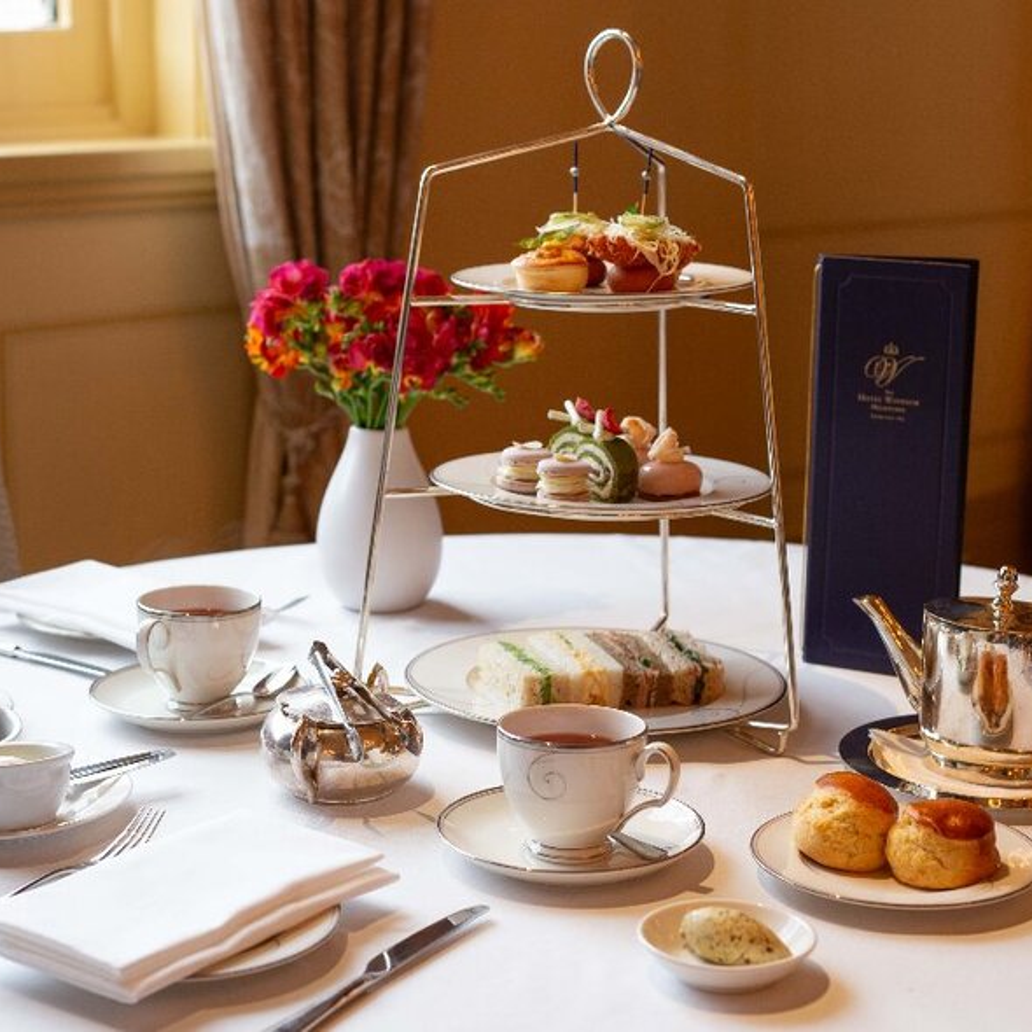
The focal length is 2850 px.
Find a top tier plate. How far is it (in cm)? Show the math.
Location: (607, 298)
Edge pixels: (457, 284), (751, 284)
Apparent size = 751 - 457 = 294 px
Actual size: about 20.0 cm
Distance = focal length * actual size / apparent size = 2850 * 20.0 / 294 = 193.9 cm
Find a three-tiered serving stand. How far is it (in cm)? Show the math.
Location: (606, 301)
Edge pixels: (590, 44), (758, 747)
Apparent size = sqrt((758 - 590)^2 + (747 - 44)^2) = 723 px
Actual size: about 47.9 cm
Distance = focal length * actual size / apparent size = 2850 * 47.9 / 723 = 188.8 cm
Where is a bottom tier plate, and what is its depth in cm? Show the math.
Location: (474, 705)
Edge pixels: (404, 674), (782, 695)
Apparent size = sqrt((782 - 404)^2 + (695 - 674)^2) = 379 px
Actual size: about 25.8 cm
Distance = focal length * actual size / apparent size = 2850 * 25.8 / 379 = 194.0 cm
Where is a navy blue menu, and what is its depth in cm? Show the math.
Location: (885, 445)
Edge pixels: (861, 669), (906, 259)
Apparent size = sqrt((906 - 861)^2 + (669 - 259)^2) = 412 px
Actual size: about 28.5 cm
Distance = focal length * actual size / apparent size = 2850 * 28.5 / 412 = 197.1 cm
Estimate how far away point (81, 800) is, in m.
1.762
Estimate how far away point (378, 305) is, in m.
2.154
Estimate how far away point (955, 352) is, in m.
1.939
